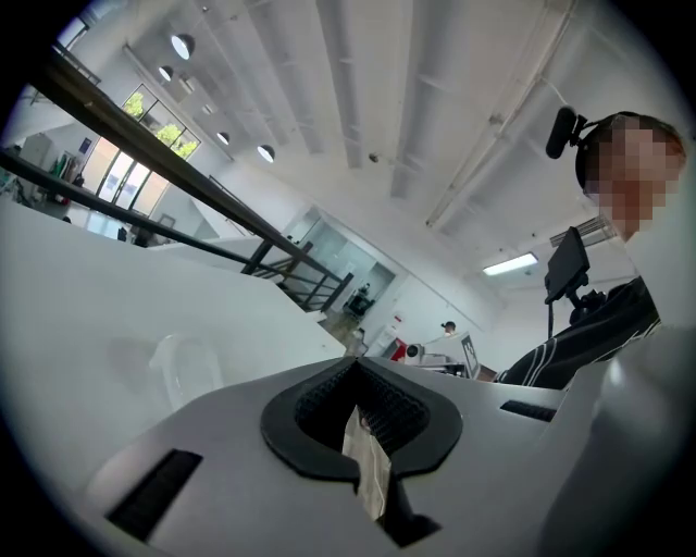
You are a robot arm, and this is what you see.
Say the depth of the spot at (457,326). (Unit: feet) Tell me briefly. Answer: 12.0 feet from the camera.
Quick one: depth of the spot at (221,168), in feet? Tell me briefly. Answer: Around 16.3 feet.
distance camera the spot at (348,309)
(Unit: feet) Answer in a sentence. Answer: It's roughly 20.1 feet from the lens.
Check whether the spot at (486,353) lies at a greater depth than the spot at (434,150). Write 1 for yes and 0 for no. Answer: 1
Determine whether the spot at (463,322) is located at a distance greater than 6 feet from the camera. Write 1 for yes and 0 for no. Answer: 1
